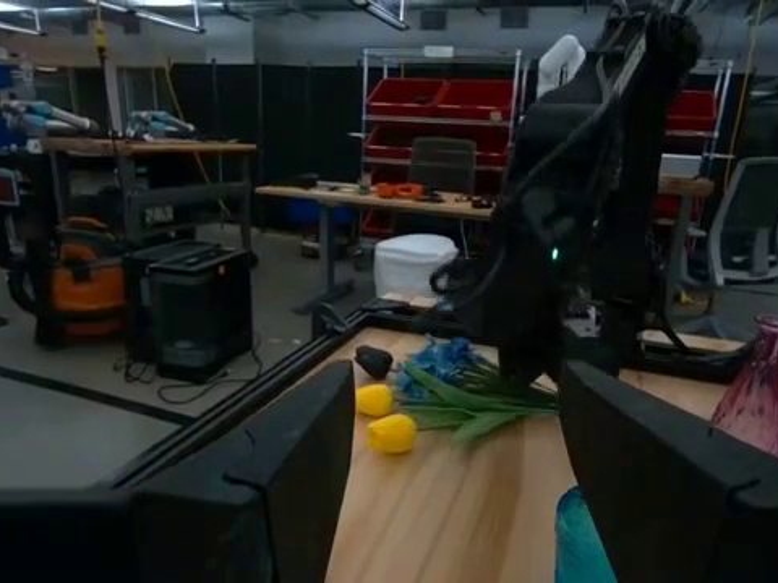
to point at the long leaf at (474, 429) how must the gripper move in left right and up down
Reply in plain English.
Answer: 1.8 in to the right and 9.6 in down in the gripper's frame.
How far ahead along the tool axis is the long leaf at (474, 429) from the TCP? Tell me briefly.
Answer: Approx. 13.5 in.
